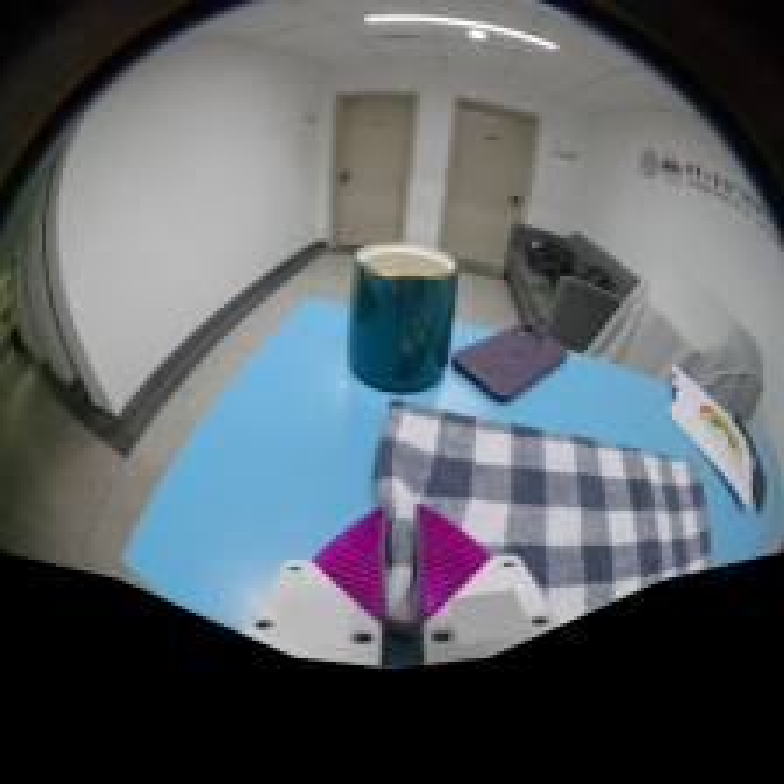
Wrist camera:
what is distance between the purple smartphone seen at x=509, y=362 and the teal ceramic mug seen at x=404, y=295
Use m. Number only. 0.165
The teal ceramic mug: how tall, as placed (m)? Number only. 0.116
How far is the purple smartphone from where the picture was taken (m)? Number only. 0.332
